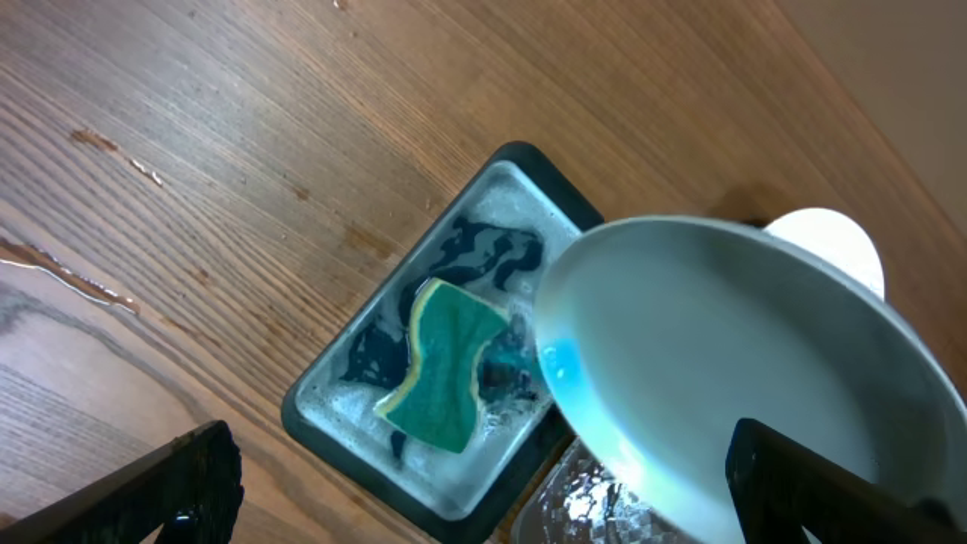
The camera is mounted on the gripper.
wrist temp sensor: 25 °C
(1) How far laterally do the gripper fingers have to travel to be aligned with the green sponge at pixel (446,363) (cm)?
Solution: Left: 3.0 centimeters
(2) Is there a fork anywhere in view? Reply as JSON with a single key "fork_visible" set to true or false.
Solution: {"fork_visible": false}
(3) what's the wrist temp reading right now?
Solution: 25 °C
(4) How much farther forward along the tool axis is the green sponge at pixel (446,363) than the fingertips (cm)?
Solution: 24.4 centimeters
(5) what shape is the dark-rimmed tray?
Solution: rectangular with rounded corners
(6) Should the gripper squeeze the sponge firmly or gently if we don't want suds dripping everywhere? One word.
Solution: Gently
